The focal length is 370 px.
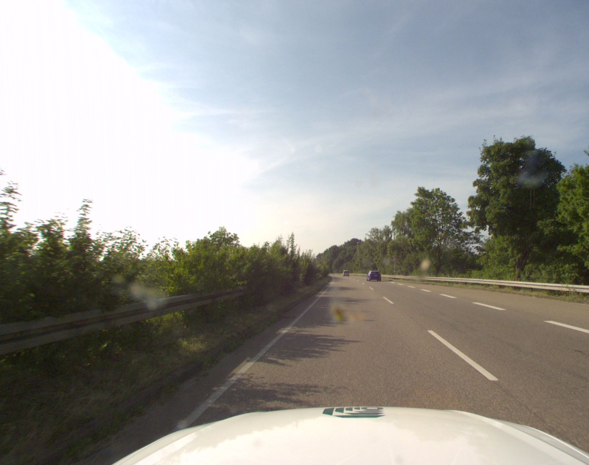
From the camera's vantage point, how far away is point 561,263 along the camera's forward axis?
21009 millimetres

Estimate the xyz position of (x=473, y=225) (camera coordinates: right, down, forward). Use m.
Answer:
(13.63, -0.57, 26.35)

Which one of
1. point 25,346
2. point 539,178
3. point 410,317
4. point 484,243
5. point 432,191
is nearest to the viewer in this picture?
point 25,346

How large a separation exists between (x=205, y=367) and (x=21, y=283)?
2.93m

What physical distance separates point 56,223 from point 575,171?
20.8 m

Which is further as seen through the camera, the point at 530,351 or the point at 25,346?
the point at 530,351

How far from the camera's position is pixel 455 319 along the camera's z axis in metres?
10.6

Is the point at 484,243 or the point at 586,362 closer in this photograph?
the point at 586,362

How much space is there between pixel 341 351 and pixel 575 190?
690 inches

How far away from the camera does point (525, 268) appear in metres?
24.2

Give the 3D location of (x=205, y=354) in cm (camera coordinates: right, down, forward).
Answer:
(-137, 194, 603)

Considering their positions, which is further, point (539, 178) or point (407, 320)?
point (539, 178)

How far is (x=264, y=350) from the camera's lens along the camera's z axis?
723 cm

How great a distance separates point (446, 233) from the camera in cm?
3649

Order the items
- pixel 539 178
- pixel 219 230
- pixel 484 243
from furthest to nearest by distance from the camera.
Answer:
pixel 219 230 → pixel 484 243 → pixel 539 178

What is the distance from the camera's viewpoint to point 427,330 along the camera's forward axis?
879 cm

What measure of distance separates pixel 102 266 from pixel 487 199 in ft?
84.1

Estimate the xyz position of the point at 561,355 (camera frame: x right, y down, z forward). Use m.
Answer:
(4.67, 2.10, 5.67)

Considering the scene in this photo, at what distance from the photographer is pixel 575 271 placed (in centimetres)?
2007

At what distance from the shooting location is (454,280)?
3105cm

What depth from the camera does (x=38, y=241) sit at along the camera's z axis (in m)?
4.89

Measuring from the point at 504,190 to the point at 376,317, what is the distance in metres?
17.3

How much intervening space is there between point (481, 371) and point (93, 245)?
551 cm
